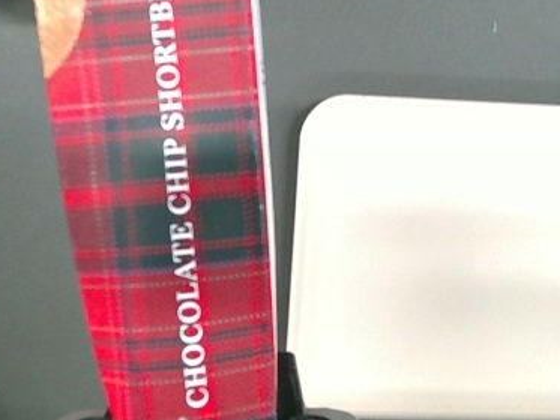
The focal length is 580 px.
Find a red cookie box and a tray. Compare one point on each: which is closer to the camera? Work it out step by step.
Red cookie box: at (161, 194), depth ≈ 10.5 cm
Tray: at (511, 254), depth ≈ 49.6 cm
Comparison: 10.5 < 49.6
Closer to the camera: red cookie box
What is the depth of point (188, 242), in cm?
10.7
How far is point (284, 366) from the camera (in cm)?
14.4
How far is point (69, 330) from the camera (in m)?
0.493
